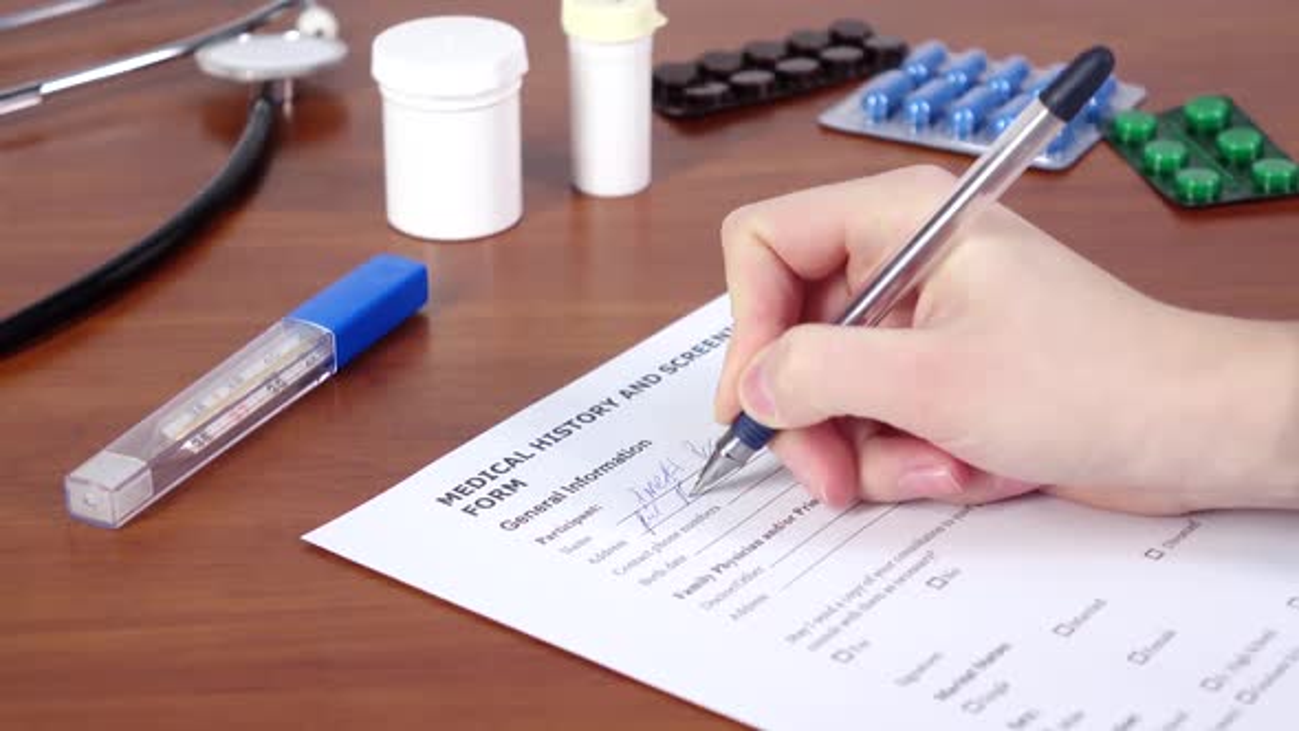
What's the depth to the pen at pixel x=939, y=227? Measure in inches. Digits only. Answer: 29.6
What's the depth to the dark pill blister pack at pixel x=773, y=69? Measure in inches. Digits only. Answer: 38.6
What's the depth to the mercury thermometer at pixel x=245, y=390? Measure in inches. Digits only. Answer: 30.9
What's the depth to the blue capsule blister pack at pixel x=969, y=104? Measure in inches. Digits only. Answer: 36.8
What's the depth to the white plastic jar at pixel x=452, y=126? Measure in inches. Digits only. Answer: 33.9
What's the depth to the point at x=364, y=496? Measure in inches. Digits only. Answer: 29.9
